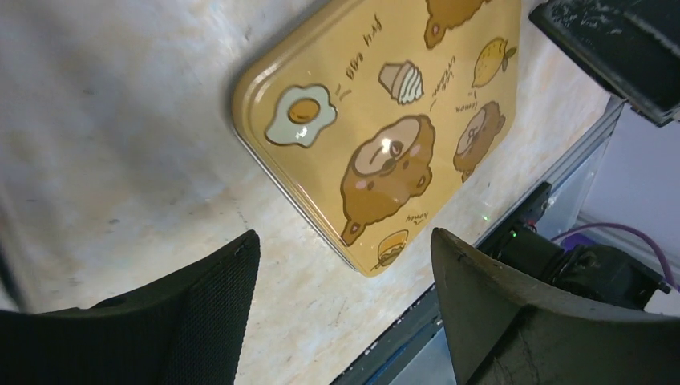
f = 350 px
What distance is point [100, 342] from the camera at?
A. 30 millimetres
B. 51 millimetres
B
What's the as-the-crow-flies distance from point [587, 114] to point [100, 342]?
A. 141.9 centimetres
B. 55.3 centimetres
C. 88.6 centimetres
B
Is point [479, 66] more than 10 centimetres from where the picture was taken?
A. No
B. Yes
B
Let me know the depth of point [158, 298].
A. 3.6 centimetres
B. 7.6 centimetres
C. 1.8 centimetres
B
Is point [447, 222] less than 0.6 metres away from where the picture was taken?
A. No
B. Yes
B
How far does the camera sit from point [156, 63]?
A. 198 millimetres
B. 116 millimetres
B
